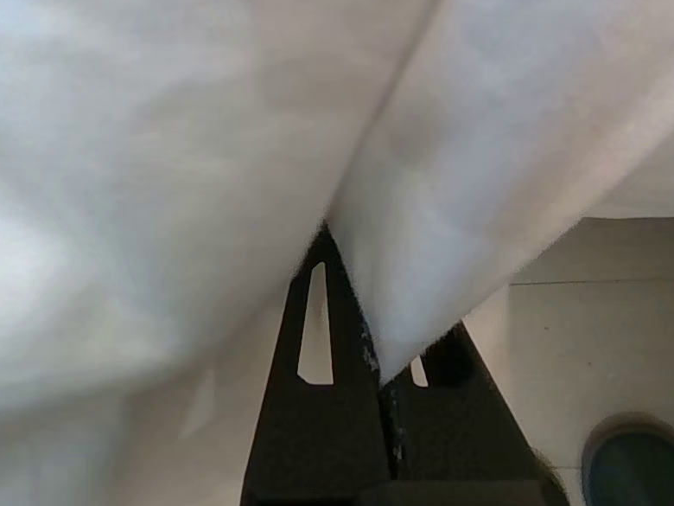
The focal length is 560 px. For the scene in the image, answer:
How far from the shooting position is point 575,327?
26.16 inches

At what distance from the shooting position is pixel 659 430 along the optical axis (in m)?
0.64

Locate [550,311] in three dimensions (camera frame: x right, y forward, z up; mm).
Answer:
(250, 667, -69)

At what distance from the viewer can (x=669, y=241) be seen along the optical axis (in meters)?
0.65

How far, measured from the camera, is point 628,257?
2.153 ft

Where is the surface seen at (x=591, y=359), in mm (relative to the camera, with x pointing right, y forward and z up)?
(296, 664, -124)

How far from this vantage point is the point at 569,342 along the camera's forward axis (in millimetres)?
666

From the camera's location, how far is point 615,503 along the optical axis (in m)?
0.61

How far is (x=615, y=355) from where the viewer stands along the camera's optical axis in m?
0.66

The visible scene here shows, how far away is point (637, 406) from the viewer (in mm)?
658

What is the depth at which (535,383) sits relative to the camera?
671mm

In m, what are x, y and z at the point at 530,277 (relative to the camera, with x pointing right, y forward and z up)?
(0.228, 0.669, -0.028)
